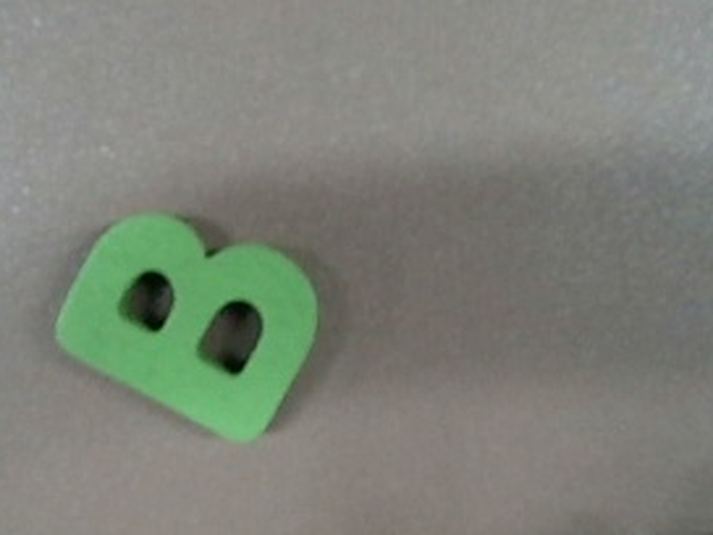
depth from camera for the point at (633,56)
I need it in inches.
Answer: 5.6 in.
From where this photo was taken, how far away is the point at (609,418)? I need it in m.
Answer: 0.145 m.
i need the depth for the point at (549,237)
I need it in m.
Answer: 0.143 m.
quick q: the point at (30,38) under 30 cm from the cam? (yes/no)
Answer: Yes.
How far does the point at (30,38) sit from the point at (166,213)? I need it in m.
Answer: 0.029 m.
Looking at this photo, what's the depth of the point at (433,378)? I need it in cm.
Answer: 14.3 cm.
